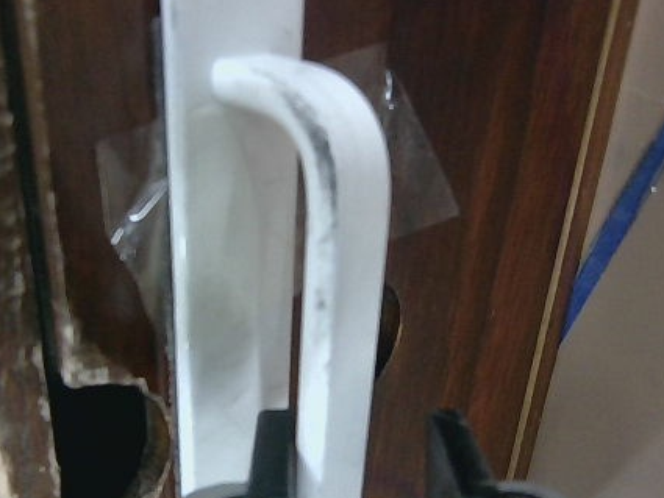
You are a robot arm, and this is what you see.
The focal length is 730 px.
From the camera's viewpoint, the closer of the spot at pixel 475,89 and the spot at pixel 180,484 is the spot at pixel 180,484.
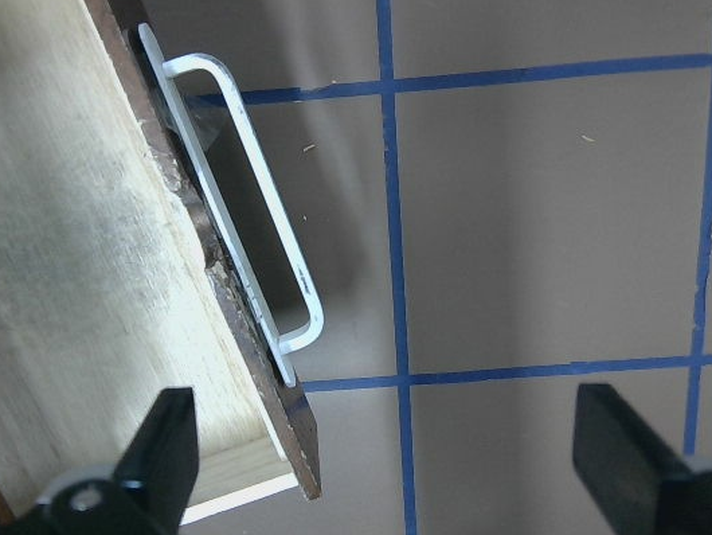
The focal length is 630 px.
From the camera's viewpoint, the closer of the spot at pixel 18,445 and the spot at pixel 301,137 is the spot at pixel 18,445.
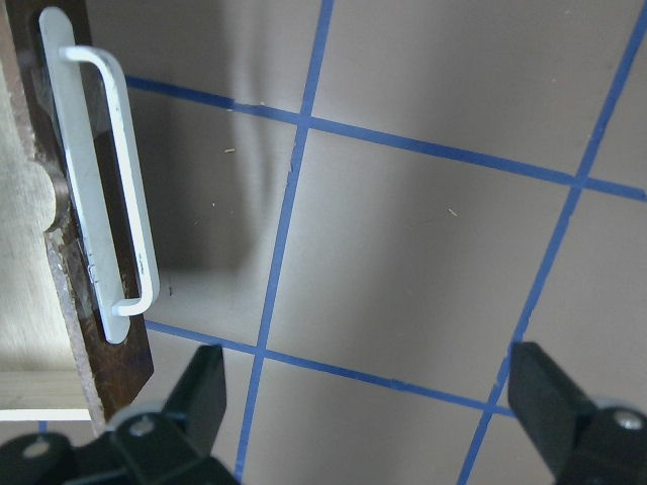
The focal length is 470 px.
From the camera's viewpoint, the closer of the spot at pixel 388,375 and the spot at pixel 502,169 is the spot at pixel 502,169.
